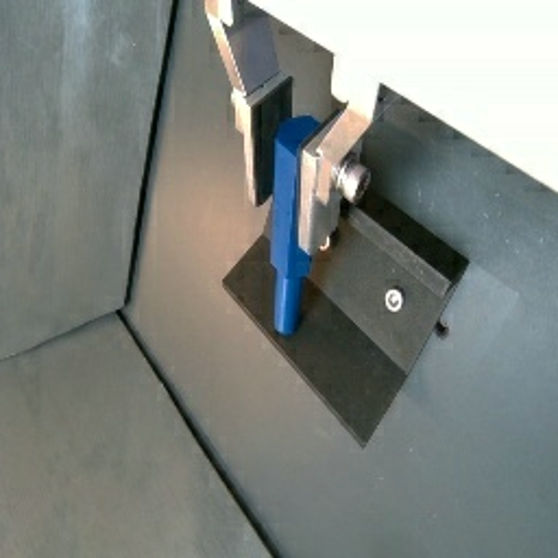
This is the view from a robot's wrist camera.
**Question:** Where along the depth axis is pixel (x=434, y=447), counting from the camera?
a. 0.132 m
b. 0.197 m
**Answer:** b

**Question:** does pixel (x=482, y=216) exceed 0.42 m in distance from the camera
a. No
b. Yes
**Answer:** a

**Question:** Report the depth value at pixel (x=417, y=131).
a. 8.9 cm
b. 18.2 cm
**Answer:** b

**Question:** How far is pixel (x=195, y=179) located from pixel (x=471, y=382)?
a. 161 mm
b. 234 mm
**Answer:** b

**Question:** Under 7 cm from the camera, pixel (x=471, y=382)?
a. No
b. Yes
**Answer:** a

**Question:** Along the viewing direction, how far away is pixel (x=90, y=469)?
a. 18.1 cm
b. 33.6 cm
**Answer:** b

